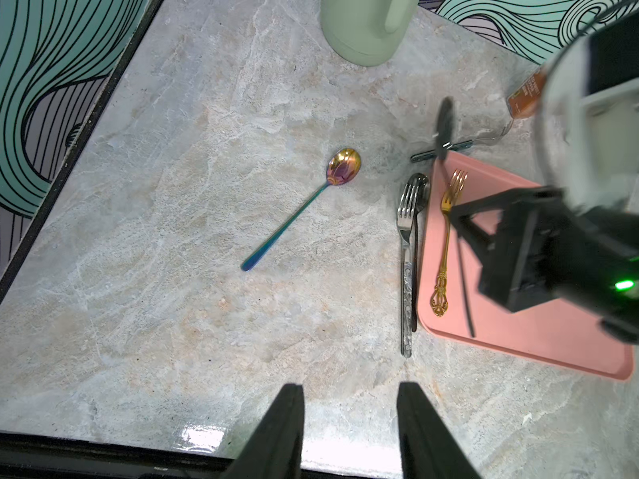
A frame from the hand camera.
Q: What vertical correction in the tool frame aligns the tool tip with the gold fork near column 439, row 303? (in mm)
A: In the tool frame, the vertical correction needed to align with the gold fork near column 439, row 303 is 149 millimetres down.
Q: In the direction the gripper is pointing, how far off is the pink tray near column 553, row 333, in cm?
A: About 24 centimetres, forward only.
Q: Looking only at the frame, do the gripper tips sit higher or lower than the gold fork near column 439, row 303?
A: In the frame, the gripper tips appear lower than the gold fork near column 439, row 303.
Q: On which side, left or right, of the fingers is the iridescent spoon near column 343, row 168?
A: Left.
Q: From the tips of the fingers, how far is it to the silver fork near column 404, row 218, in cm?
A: My estimate: 31 centimetres.
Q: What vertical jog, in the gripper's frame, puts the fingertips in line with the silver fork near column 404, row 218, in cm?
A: Go 6 centimetres down.
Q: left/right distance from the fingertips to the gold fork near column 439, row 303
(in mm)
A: Approximately 120 millimetres to the right.
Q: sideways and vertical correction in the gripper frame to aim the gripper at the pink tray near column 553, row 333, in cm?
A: Move 30 centimetres to the right and 21 centimetres down.
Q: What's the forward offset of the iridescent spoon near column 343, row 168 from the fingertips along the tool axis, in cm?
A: Around 31 centimetres to go.
